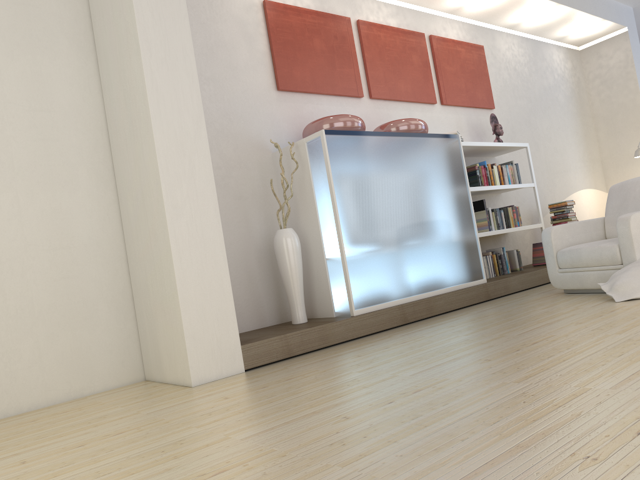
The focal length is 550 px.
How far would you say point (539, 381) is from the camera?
2.08m

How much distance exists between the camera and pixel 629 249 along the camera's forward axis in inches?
155

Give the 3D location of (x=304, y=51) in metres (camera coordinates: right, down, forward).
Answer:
(-0.14, -1.69, 4.96)

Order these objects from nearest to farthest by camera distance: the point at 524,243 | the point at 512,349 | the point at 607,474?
1. the point at 607,474
2. the point at 512,349
3. the point at 524,243

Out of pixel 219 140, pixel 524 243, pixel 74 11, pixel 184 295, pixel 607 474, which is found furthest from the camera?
pixel 524 243

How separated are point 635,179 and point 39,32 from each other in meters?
4.64

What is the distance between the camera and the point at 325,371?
298 centimetres

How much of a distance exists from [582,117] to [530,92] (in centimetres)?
141

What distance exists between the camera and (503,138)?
6850 mm

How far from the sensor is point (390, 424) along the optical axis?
73.0 inches

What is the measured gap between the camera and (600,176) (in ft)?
27.4

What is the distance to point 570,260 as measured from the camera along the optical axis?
176 inches

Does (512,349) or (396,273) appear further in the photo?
(396,273)

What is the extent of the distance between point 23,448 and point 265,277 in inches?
89.8

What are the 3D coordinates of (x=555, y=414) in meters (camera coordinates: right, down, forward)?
(0.72, 0.53, 1.69)

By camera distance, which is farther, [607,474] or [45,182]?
[45,182]

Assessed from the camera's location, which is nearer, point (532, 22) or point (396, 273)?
point (396, 273)

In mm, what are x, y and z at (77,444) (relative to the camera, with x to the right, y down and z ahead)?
(-1006, 848, 2303)

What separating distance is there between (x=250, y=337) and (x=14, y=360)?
4.69ft

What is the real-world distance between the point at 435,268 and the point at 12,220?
3.15 metres

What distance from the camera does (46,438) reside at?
250 centimetres

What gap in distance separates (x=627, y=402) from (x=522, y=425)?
339 mm

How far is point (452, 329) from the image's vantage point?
370 cm
